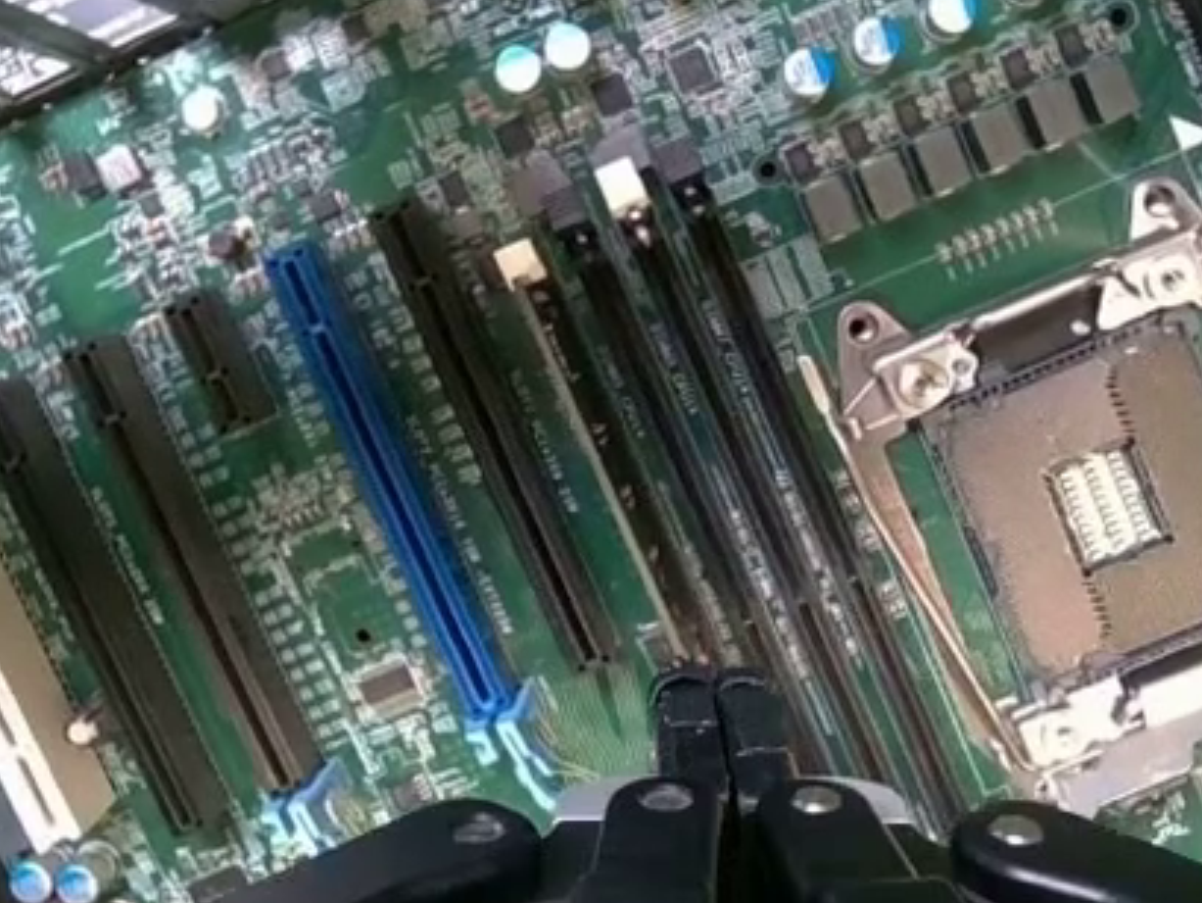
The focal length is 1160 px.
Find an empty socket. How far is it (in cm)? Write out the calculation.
Location: (1109, 513)
Endpoints: (1053, 366), (1161, 645)
Apparent size = sqrt((1161 - 1053)^2 + (645 - 366)^2) = 299 px
Real size ≈ 5.5 cm
Depth = focal length * real size / apparent size = 1160 * 5.5 / 299 = 21.3 cm
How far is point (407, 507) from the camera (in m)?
0.204
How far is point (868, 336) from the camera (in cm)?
21.0
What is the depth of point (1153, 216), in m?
0.204
